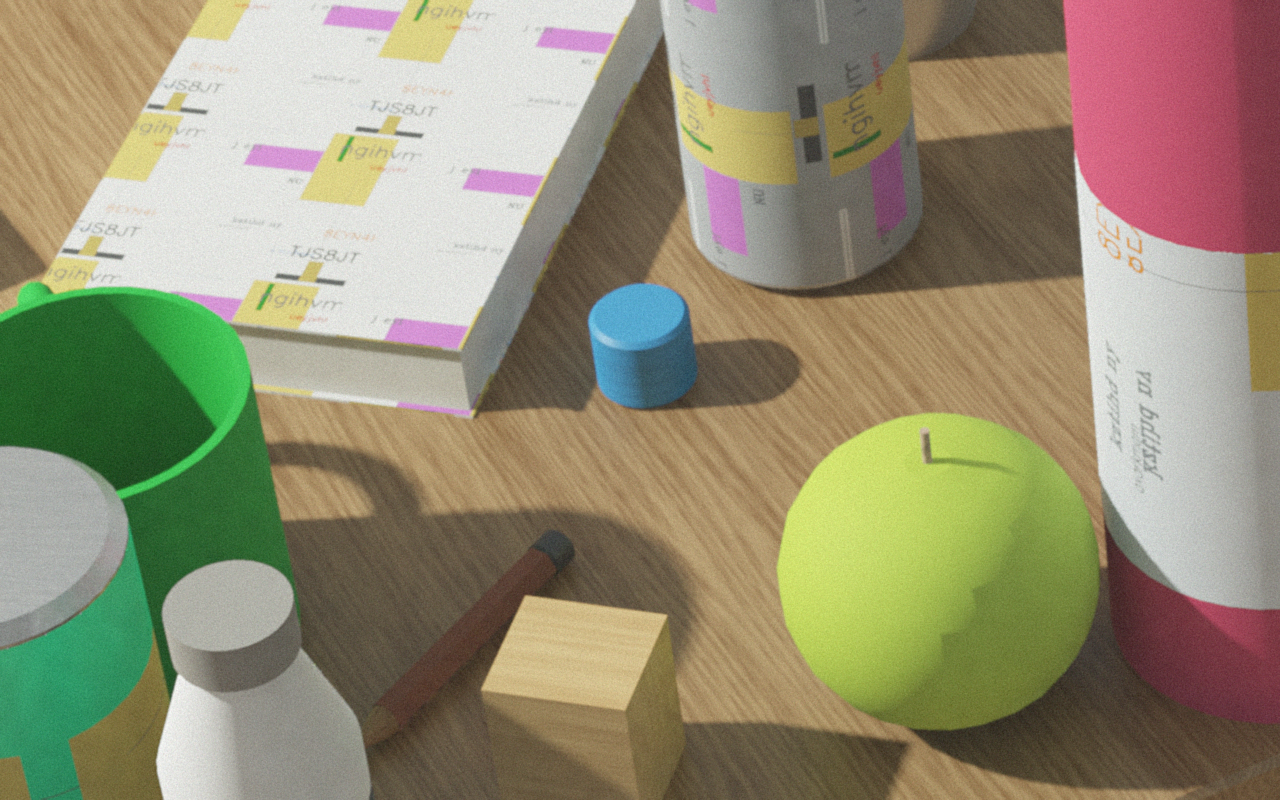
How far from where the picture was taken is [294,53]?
163.1 centimetres

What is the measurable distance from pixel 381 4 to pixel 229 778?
42.5 cm

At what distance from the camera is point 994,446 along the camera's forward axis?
1394 mm

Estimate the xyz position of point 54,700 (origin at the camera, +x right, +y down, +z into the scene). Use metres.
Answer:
(-0.142, 0.073, 1.345)

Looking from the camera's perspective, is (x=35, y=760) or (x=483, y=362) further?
(x=483, y=362)

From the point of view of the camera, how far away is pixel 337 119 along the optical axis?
1.604 m

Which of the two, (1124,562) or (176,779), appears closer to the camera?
(176,779)

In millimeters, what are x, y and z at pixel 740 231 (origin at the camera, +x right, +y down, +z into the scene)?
(28, -47, 1550)

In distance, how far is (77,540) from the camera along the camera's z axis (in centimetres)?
134.9

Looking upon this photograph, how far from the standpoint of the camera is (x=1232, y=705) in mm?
1411

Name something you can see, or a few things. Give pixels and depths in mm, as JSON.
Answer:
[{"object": "cylinder", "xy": [643, 346], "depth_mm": 1516}]

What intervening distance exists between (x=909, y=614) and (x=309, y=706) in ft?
0.577

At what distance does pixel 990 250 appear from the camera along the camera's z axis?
156.7 centimetres

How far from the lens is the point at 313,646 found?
58.02 inches

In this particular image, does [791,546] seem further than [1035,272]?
No

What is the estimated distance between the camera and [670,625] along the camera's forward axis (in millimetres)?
1464

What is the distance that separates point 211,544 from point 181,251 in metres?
0.166

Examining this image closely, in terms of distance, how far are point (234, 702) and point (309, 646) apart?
0.210 meters
